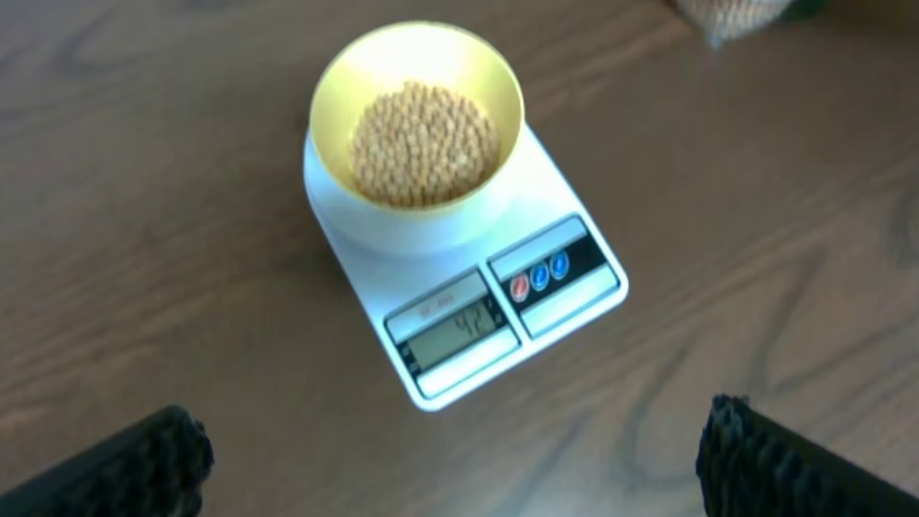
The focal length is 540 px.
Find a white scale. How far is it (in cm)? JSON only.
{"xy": [475, 304], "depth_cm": 32.7}
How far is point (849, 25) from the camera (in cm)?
40.6
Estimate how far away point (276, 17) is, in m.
0.425
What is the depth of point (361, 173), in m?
0.326
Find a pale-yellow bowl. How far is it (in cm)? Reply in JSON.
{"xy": [430, 53], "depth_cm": 32.8}
